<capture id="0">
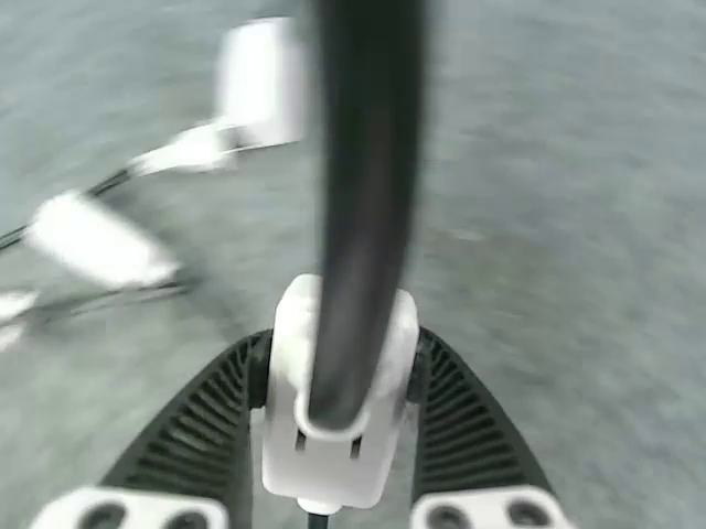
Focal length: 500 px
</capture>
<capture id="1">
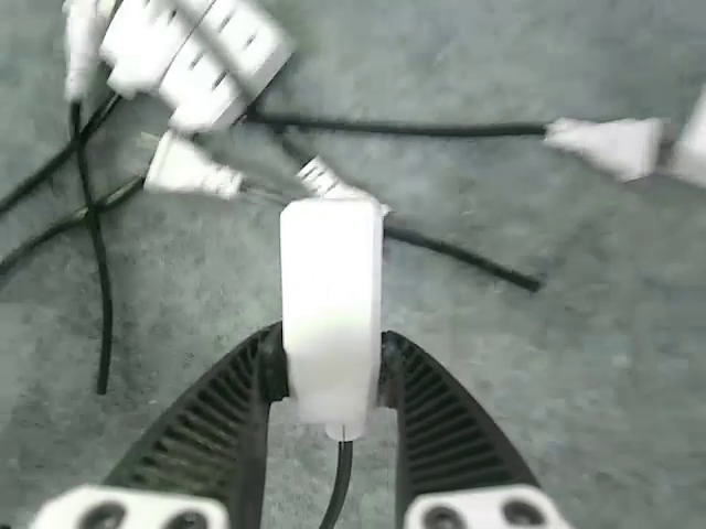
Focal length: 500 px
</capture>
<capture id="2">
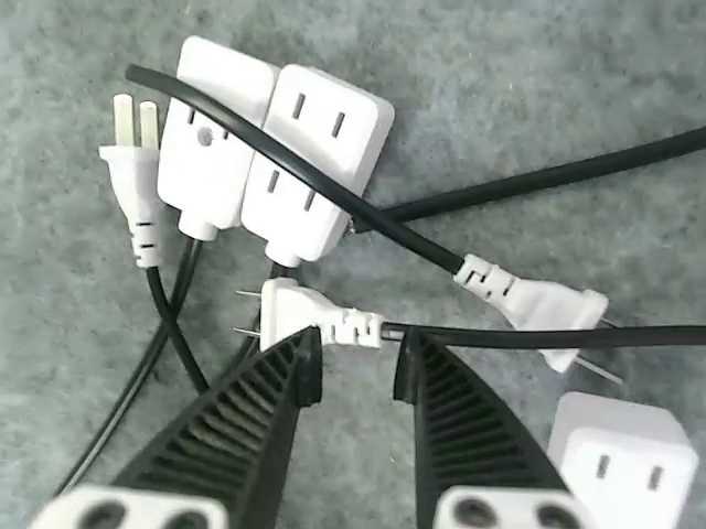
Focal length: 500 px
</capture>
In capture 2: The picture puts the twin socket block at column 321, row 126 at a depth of 14.4 centimeters.
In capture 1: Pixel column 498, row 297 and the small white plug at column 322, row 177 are 9.2 centimeters apart.
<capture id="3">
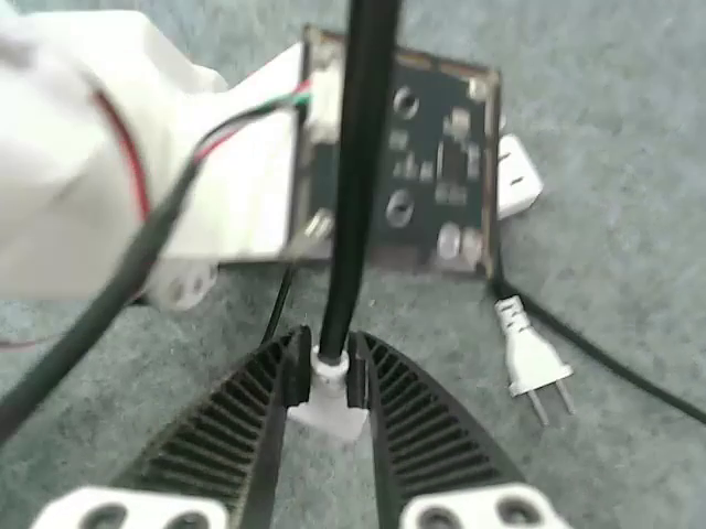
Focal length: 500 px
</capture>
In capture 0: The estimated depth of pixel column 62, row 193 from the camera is 24.5 centimeters.
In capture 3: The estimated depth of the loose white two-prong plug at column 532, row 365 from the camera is 21.0 centimeters.
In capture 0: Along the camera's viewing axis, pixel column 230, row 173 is 24.5 centimeters out.
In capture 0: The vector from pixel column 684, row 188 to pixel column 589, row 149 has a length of 4.8 centimeters.
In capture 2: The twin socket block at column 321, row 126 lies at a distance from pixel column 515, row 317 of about 7.9 centimeters.
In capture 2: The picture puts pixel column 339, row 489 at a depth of 18.5 centimeters.
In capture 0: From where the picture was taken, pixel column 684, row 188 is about 24.1 centimeters away.
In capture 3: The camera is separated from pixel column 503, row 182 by 21.5 centimeters.
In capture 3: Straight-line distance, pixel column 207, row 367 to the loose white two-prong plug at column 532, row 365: 13.6 centimeters.
